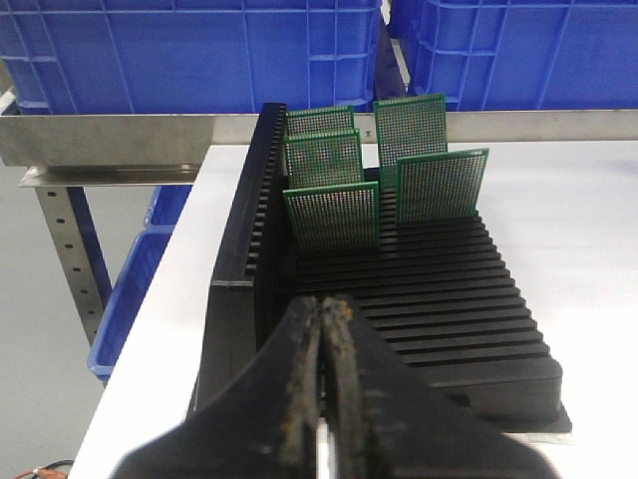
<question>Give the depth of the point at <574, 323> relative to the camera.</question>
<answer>About 33.2 cm</answer>
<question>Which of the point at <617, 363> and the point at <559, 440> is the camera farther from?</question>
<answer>The point at <617, 363></answer>
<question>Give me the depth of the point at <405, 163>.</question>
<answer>About 33.1 cm</answer>
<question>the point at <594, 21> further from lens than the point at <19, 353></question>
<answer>Nope</answer>
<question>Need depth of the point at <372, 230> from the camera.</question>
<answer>About 34.8 cm</answer>
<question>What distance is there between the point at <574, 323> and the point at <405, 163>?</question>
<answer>About 15.7 cm</answer>
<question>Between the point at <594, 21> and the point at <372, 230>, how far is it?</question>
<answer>About 36.3 cm</answer>
